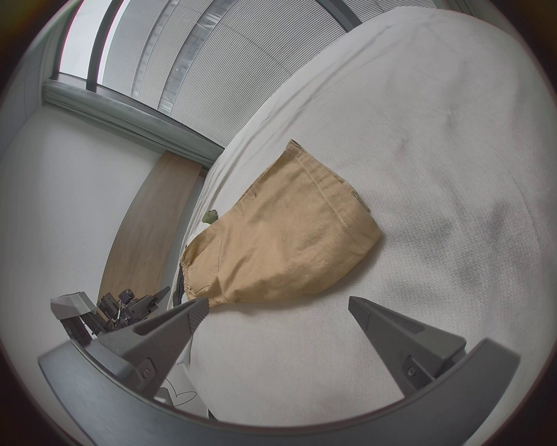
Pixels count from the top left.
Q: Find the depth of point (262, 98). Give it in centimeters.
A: Estimated at 88.8 cm.
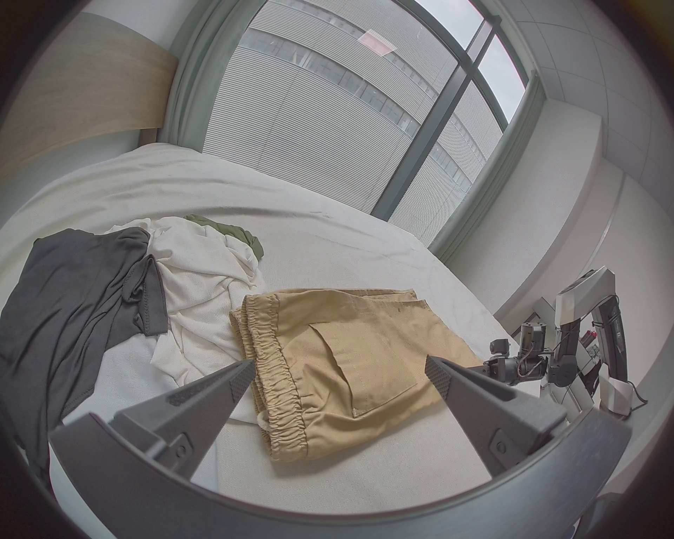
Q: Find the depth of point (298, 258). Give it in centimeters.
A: Estimated at 38.9 cm.
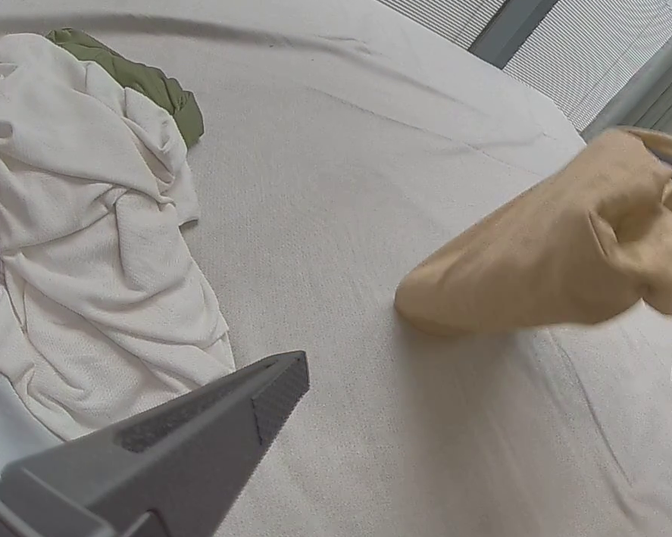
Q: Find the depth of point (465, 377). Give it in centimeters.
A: Estimated at 34.2 cm.
